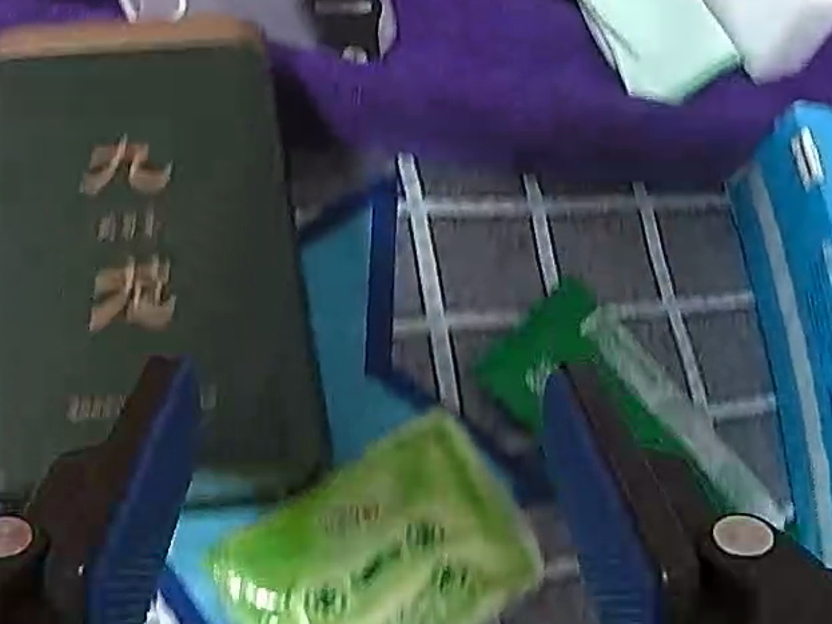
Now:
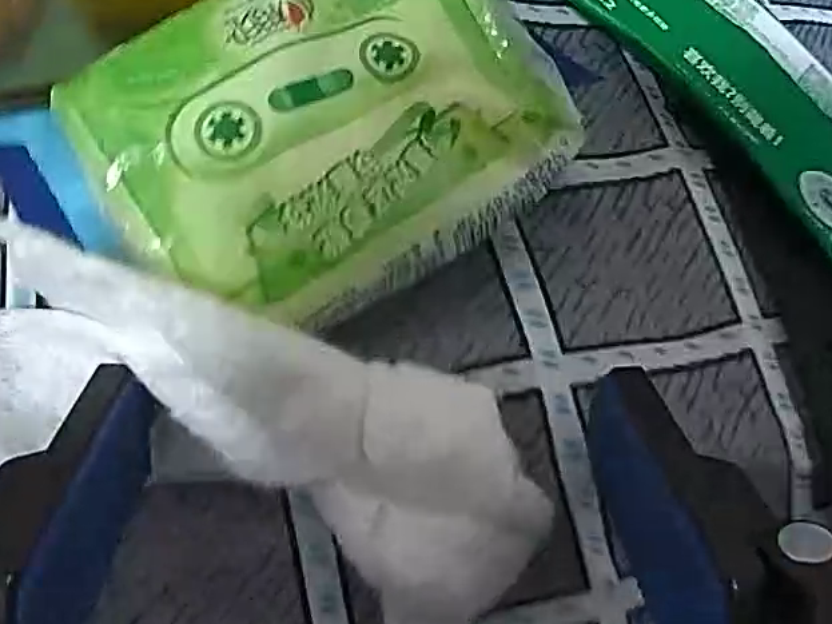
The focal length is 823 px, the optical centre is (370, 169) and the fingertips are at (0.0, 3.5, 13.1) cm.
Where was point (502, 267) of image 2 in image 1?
out of view
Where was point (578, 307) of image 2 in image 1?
out of view
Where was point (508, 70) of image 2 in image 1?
[502, 538]
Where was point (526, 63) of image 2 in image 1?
[515, 533]
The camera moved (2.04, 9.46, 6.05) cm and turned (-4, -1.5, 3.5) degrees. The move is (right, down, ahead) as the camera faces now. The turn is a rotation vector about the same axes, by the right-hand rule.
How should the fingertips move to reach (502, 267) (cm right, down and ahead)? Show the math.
Match in image 1: out of view, so can't triangulate
Estimated depth ≈ 13.9 cm
Right of the camera = (x - centre x) · depth / focal length = (502 - 370) · 13.9 / 823 = 2.2 cm
Down from the camera = (y - centre y) · depth / focal length = (267 - 169) · 13.9 / 823 = 1.7 cm
From the fingertips = (right, down, depth) - fingertips = (2.2, 1.7, 13.9) - (0.0, 3.5, 13.1) = (2.2, -1.8, 0.8) cm
Between the fingers? maybe
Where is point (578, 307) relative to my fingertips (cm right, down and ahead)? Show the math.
Match in image 1: out of view, so can't triangulate
Estimated depth ≈ 13.7 cm
Right of the camera ≈ 3.6 cm
Down from the camera ≈ 2.4 cm
From the fingertips = (right, down, depth) - fingertips = (3.6, 2.4, 13.7) - (0.0, 3.5, 13.1) = (3.6, -1.1, 0.6) cm
Between the fingers? maybe
